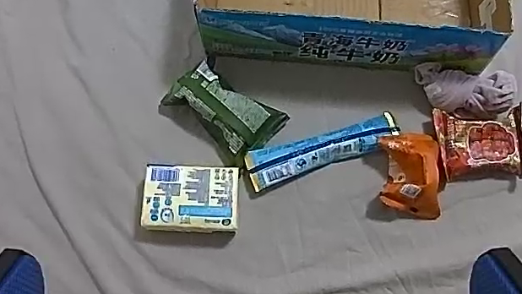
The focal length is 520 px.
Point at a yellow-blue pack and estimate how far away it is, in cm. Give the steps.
Position in the image: (191, 199)
Edges: (141, 197), (237, 201)
Size in pixels = sqrt((237 - 141)^2 + (201 - 197)^2) = 96 px
Actual size ≈ 8.2 cm
Distance from the camera = focal length * actual size / size in pixels = 520 * 8.2 / 96 = 44.4 cm
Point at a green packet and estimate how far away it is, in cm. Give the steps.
Position in the image: (223, 109)
Edges: (178, 79), (267, 143)
Size in pixels = sqrt((267 - 178)^2 + (143 - 79)^2) = 110 px
Actual size ≈ 10.0 cm
Distance from the camera = focal length * actual size / size in pixels = 520 * 10.0 / 110 = 47.3 cm
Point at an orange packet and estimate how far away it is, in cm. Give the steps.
Position in the image: (410, 176)
Edges: (412, 215), (413, 132)
Size in pixels = sqrt((413 - 412)^2 + (215 - 132)^2) = 83 px
Actual size ≈ 7.4 cm
Distance from the camera = focal length * actual size / size in pixels = 520 * 7.4 / 83 = 46.4 cm
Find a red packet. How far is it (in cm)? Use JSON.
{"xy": [482, 144], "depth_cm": 45.1}
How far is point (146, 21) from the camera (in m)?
0.52
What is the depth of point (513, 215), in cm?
43.7
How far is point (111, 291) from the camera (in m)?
0.41
